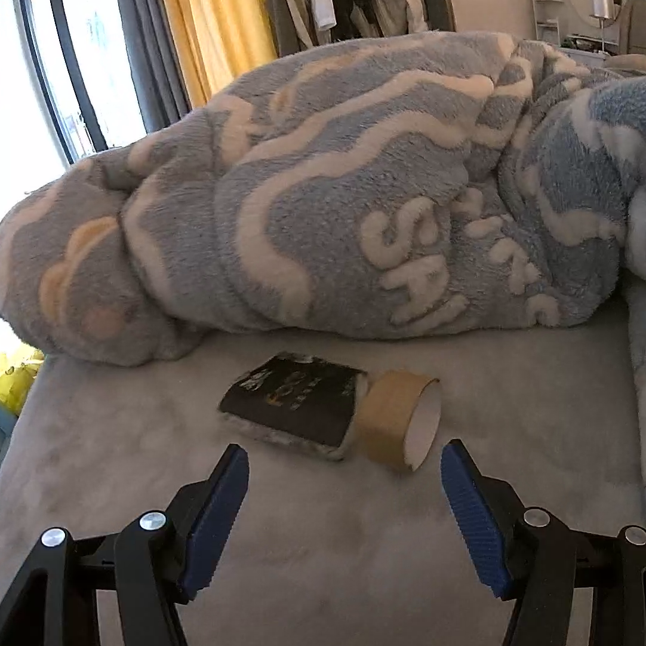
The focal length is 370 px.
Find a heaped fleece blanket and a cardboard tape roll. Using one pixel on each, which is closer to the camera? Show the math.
Heaped fleece blanket: pixel (420, 183), depth ~ 19.2 cm
Cardboard tape roll: pixel (396, 421), depth ~ 14.0 cm
Compare the depths: 14.0 < 19.2
Closer: cardboard tape roll
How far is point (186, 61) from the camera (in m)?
1.164
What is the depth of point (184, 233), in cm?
19.6
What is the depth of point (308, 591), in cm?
13.0
